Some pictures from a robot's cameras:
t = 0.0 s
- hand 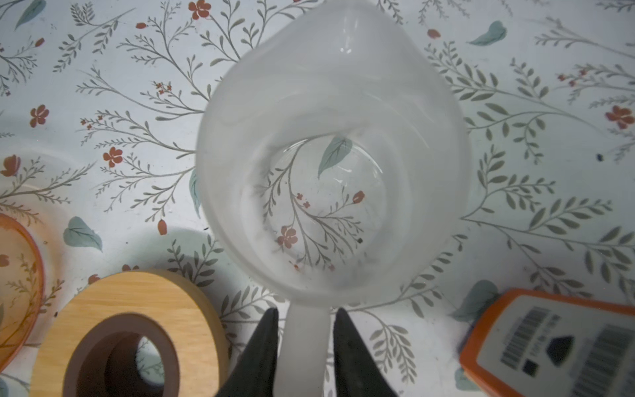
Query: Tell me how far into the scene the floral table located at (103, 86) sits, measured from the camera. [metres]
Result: 0.172 metres
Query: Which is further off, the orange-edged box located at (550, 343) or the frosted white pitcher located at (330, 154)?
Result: the frosted white pitcher
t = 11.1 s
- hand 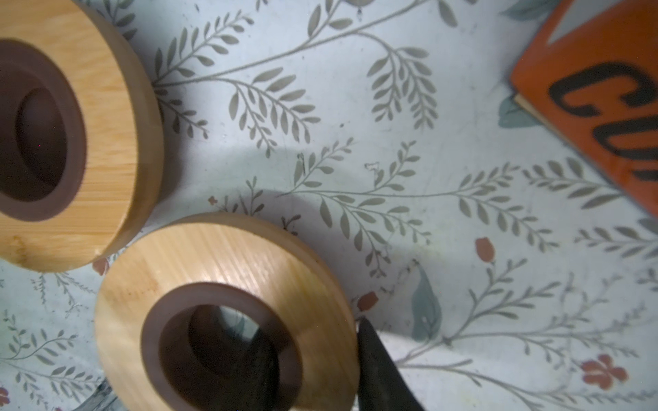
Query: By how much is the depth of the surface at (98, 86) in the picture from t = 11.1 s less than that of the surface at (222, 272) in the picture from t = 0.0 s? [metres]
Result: 0.065 metres
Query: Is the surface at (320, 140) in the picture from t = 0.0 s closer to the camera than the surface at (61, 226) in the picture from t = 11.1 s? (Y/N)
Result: N
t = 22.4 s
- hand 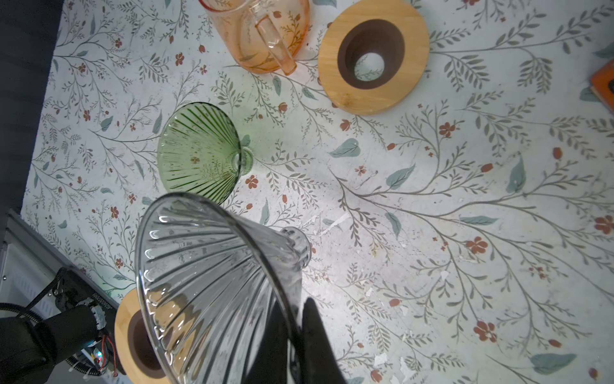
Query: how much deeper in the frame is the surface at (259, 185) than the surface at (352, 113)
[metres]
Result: 0.055 metres
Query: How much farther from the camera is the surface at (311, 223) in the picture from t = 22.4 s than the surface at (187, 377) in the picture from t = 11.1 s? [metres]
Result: 0.157 metres
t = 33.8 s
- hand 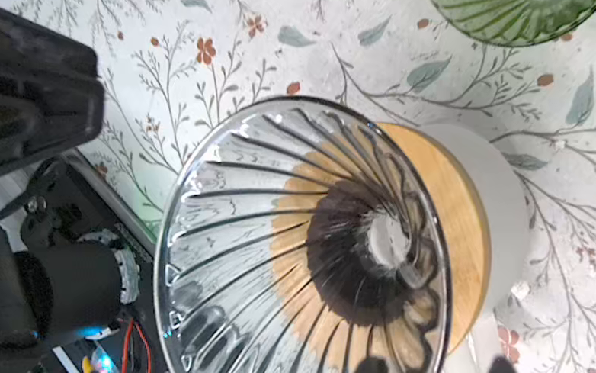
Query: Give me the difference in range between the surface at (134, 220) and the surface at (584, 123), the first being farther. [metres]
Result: 0.193 metres
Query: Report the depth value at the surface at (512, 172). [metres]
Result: 0.267 metres
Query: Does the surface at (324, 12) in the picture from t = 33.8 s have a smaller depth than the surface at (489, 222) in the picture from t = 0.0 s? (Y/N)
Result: N
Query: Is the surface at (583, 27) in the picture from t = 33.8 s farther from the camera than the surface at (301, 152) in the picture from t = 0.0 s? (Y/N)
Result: Y
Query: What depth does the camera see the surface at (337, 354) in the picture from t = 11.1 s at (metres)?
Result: 0.075 metres
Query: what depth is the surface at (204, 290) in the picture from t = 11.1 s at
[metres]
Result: 0.078 metres
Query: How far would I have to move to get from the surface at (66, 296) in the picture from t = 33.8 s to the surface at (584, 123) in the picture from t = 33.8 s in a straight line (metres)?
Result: 0.338 metres
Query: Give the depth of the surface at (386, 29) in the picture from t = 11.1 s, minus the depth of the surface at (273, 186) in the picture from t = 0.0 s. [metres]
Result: -0.065 metres
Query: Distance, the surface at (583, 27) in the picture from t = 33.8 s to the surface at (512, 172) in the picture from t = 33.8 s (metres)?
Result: 0.086 metres
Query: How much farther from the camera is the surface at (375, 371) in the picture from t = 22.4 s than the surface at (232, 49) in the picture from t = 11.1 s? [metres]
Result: 0.140 metres
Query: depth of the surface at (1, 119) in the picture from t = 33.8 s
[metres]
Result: 0.141 metres
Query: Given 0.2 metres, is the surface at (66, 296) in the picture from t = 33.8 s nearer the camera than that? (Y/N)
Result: N
